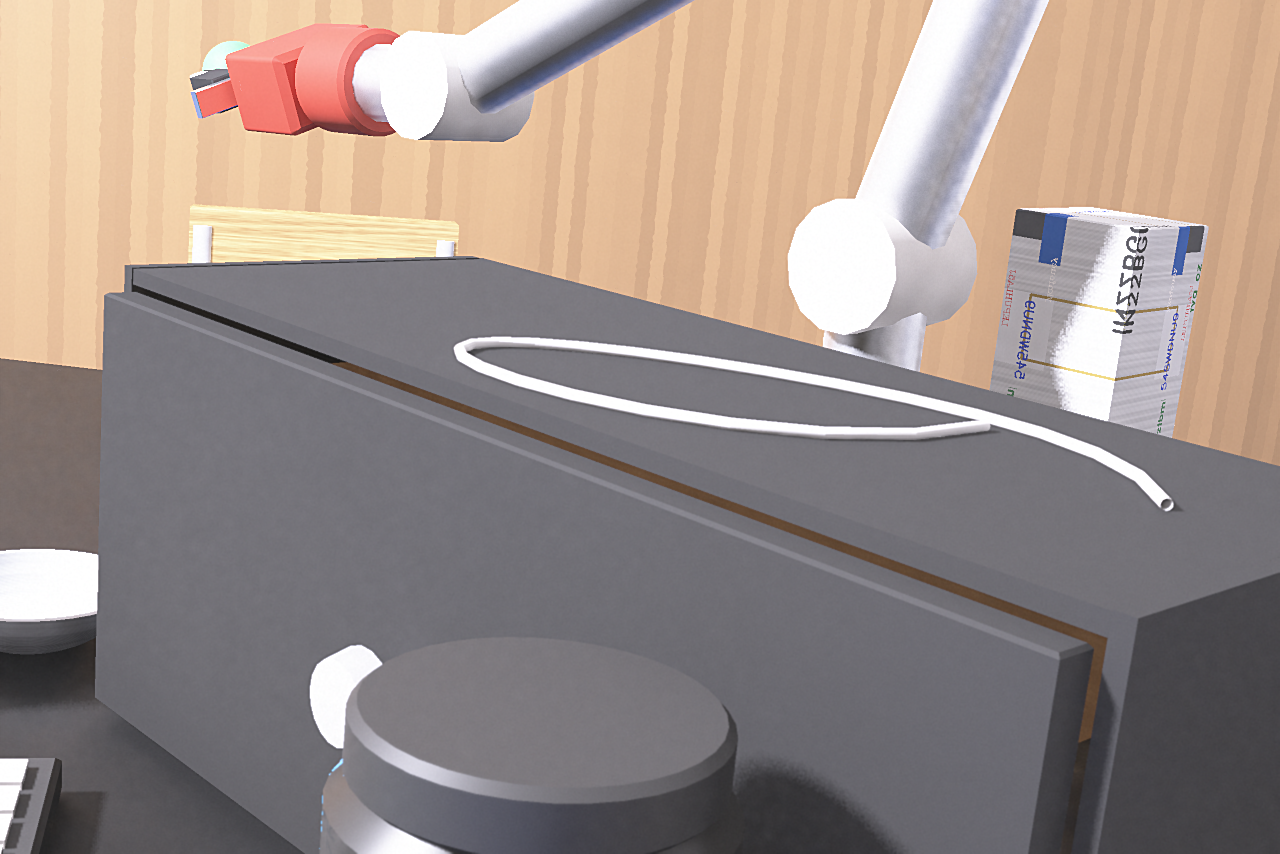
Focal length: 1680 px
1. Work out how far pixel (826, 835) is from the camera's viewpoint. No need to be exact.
36 centimeters
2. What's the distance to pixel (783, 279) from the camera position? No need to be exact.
386 centimeters
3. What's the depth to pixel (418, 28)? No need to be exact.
353 centimeters
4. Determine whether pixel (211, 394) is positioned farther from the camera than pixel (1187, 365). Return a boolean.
False
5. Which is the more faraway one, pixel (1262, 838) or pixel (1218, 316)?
Pixel (1218, 316)
